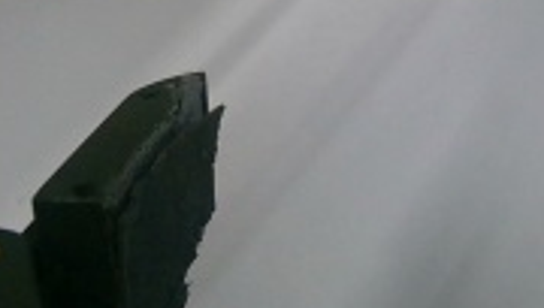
Is it more than 6 in from the camera to the surface at (x=394, y=255)?
Answer:
yes
Which is at less depth: the surface at (x=179, y=55) or the surface at (x=77, y=267)? Tell me briefly.
Answer:
The closer one is the surface at (x=77, y=267).
Tell me how far it is between the surface at (x=291, y=73) and the surface at (x=403, y=95). Use inches. Tell me briefly.
Answer:
1.5 in or so.
Which has the larger distance to the camera, the surface at (x=403, y=95) or the surface at (x=61, y=258)? Tell me briefly.
Answer:
The surface at (x=403, y=95) sits farther back.
Calculate the distance from the surface at (x=61, y=258) to the surface at (x=394, y=255). Use inches. Tell me briefly.
Answer:
That's roughly 5.1 in.
